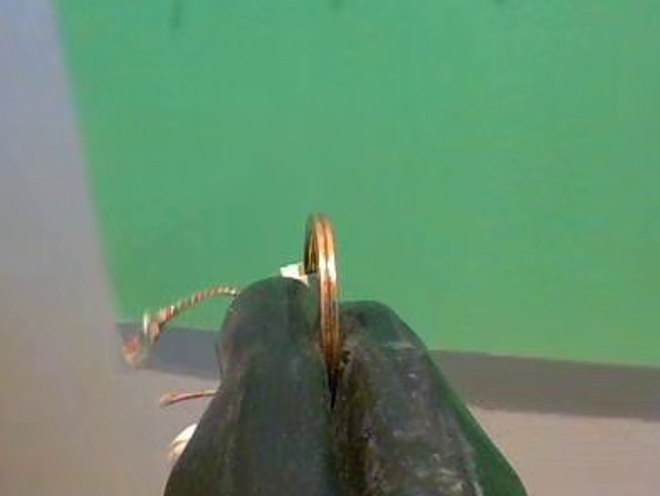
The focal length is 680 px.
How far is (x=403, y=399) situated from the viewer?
6.8 centimetres

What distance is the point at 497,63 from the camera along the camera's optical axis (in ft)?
1.342

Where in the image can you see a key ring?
(319, 266)

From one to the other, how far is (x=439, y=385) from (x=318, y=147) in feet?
1.266

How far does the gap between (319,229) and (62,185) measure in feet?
1.508

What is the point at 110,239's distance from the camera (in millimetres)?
510

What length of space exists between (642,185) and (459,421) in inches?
15.86

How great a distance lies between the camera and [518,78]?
411mm

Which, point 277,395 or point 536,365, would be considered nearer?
point 277,395

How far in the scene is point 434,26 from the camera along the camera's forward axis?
15.98 inches

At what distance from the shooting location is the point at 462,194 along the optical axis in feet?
1.464

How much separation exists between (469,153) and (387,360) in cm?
37.5

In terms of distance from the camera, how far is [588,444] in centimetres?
52.8

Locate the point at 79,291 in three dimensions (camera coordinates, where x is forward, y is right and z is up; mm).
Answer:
(551, -211, -37)

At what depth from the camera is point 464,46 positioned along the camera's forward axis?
408 millimetres

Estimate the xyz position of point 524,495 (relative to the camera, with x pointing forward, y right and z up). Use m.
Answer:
(0.063, 0.018, -0.023)

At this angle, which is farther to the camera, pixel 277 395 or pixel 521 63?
pixel 521 63

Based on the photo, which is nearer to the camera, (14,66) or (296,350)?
(296,350)
